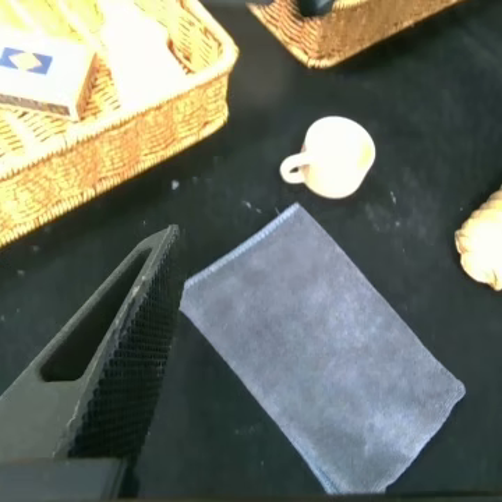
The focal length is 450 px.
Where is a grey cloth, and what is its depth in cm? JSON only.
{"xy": [328, 357], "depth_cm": 29.3}
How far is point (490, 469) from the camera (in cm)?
29.5
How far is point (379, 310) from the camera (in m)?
0.32
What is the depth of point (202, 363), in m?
0.28
